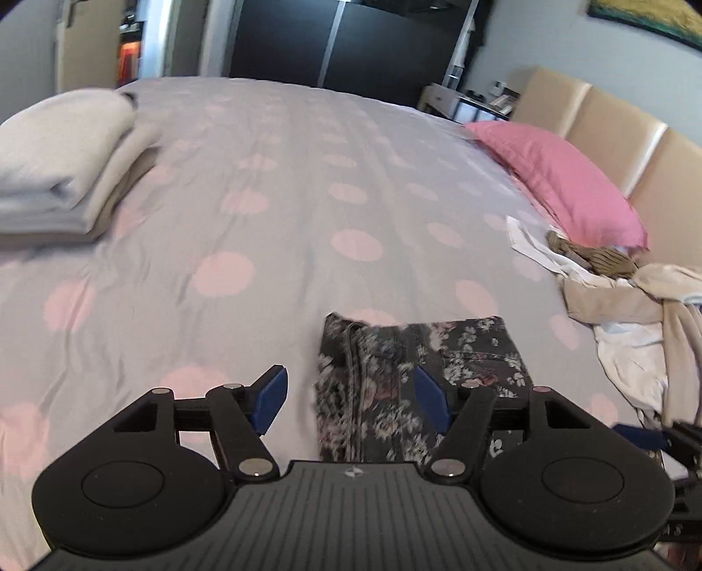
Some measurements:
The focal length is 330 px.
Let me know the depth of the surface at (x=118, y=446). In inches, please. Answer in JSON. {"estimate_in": 2.2}
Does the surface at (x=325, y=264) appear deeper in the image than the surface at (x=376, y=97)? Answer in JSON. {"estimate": false}
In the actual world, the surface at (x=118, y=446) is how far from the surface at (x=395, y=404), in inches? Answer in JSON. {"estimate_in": 8.2}
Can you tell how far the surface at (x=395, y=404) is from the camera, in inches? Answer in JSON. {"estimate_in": 9.4}
